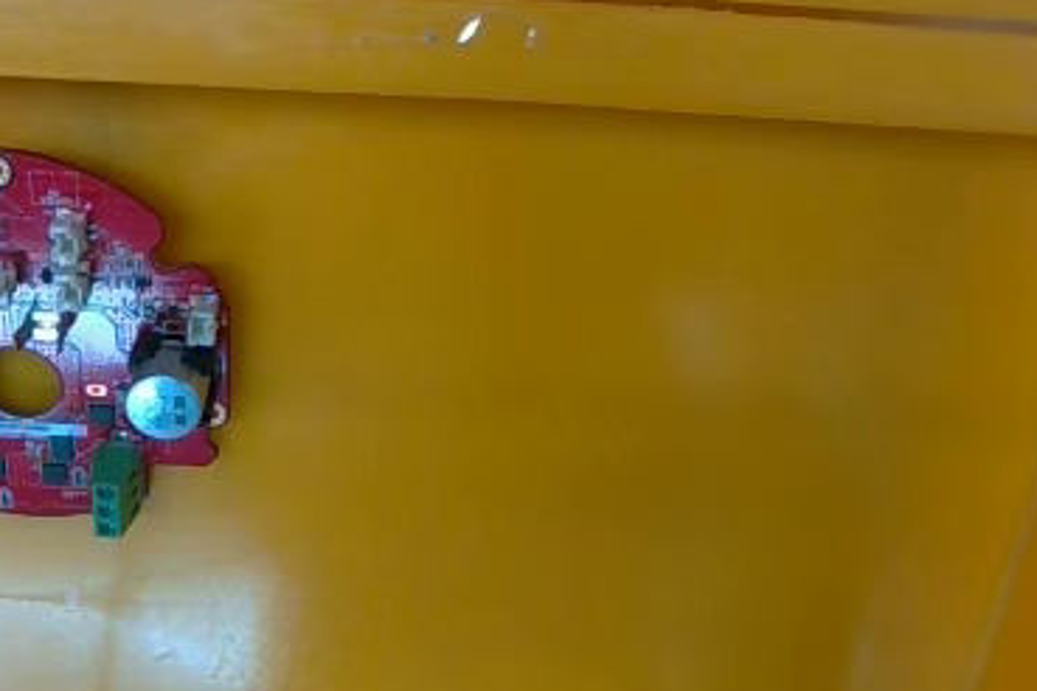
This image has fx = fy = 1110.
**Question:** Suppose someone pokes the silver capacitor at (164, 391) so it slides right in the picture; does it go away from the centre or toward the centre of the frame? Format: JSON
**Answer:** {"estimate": "toward the centre"}

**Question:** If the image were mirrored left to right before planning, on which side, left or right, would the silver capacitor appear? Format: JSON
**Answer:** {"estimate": "right"}

